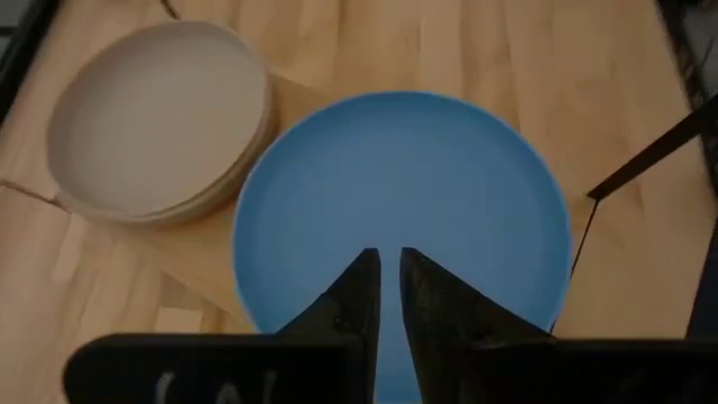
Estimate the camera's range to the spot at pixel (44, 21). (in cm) 49.5
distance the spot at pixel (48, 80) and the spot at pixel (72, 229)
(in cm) 22.3
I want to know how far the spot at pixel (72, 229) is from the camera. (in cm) 36.6
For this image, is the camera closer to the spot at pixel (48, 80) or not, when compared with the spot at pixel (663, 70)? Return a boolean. false
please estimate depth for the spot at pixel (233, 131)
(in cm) 31.1
